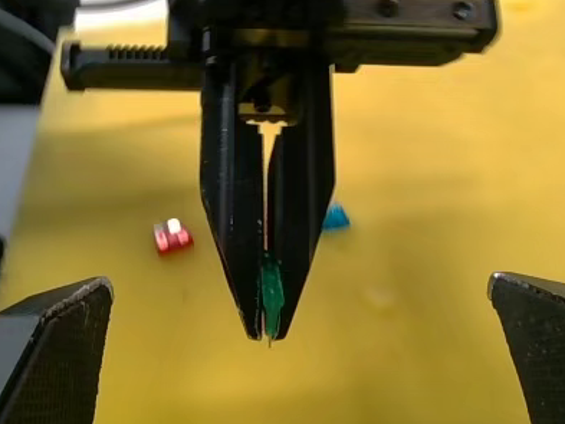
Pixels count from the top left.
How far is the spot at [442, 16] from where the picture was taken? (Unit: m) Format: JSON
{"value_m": 0.154}

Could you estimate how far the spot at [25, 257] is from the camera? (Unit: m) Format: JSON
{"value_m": 0.280}

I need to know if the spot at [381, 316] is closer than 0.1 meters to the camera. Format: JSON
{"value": false}

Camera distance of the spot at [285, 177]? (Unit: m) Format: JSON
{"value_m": 0.143}

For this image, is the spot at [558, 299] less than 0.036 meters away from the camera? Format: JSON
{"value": false}

